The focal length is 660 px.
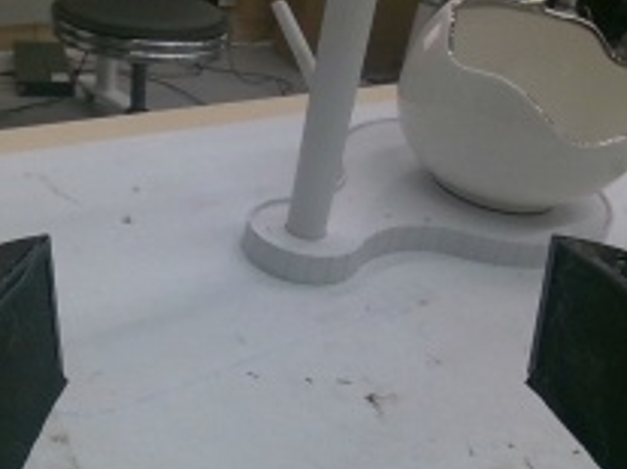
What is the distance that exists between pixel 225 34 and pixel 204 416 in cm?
101.8

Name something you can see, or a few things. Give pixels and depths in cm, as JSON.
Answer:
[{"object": "flat white stand", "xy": [325, 249], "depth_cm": 31.3}, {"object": "upright peg", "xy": [331, 74], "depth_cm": 28.4}, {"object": "glossy white eggshell-shaped bowl", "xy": [522, 119], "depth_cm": 33.1}]

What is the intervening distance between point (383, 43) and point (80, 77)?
110.9 centimetres

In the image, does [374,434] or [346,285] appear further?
[346,285]

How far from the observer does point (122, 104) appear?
1947mm

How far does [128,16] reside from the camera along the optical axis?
3.516 feet

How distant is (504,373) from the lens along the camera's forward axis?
0.28 metres

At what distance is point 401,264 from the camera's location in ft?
1.12

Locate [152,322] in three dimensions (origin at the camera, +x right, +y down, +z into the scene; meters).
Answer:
(-0.066, 0.036, 0.263)

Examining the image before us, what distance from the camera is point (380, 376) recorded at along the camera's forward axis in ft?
0.86

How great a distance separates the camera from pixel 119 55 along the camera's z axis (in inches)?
40.88

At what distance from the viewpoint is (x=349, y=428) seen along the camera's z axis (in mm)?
236

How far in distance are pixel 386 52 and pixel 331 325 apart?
2373 mm

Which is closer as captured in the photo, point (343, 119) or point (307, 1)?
point (343, 119)

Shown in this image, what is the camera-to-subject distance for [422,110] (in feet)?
1.19

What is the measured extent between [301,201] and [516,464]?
0.478 ft

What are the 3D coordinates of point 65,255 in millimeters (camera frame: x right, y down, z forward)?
(-114, 10, 291)

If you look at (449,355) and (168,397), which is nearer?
(168,397)
